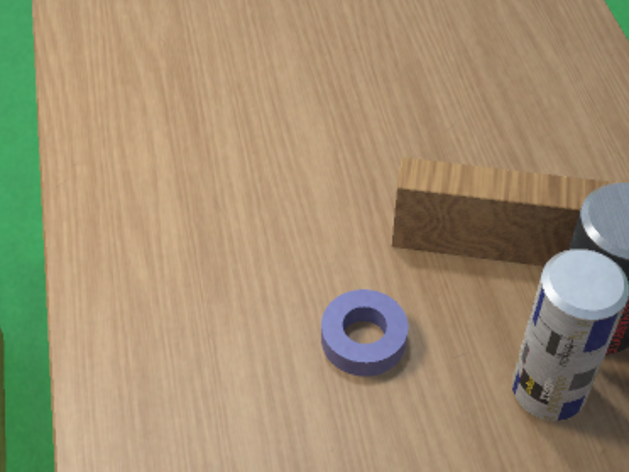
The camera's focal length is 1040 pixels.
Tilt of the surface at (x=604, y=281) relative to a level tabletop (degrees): 0 degrees
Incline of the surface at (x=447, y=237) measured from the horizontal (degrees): 90 degrees
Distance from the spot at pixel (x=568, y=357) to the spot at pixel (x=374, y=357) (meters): 0.142 m
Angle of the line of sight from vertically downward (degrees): 38 degrees
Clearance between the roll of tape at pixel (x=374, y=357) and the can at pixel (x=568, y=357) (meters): 0.079 m
